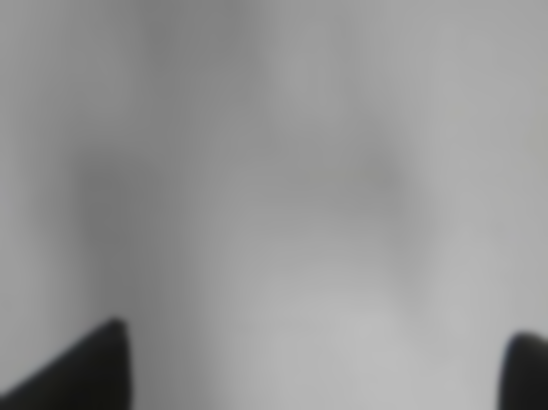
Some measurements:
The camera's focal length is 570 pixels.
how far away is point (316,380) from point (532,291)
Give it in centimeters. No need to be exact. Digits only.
10

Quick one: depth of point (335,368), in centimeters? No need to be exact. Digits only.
24

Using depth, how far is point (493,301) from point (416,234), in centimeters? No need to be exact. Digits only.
4

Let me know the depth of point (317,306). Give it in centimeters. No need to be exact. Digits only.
24

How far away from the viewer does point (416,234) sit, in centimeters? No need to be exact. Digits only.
23

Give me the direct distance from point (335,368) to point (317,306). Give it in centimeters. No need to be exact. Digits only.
3

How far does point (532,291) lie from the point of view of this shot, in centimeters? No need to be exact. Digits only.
22

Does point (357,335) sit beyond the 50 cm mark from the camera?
no

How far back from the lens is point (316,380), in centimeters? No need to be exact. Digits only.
24

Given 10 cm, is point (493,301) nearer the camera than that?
no

